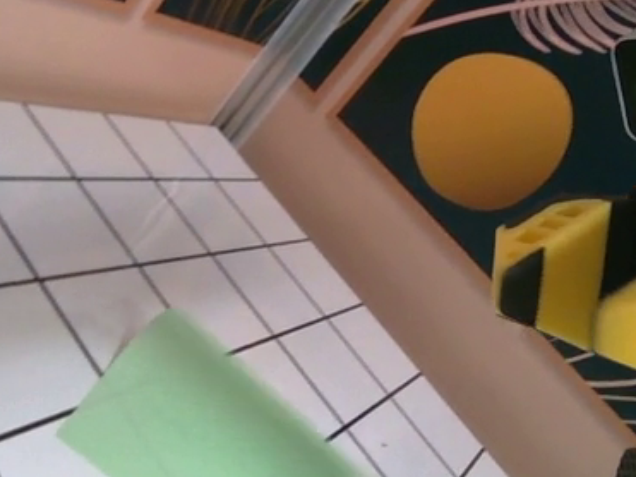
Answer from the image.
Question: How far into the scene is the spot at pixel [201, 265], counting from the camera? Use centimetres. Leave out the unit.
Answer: 61.5

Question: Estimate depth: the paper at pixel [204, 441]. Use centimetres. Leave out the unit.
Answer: 46.1

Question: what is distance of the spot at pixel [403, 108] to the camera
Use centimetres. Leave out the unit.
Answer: 82.4

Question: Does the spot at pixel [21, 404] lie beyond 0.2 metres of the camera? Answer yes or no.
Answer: Yes

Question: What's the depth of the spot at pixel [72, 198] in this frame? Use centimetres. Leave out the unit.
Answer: 55.7

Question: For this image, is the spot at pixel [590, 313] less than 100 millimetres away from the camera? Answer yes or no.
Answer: No

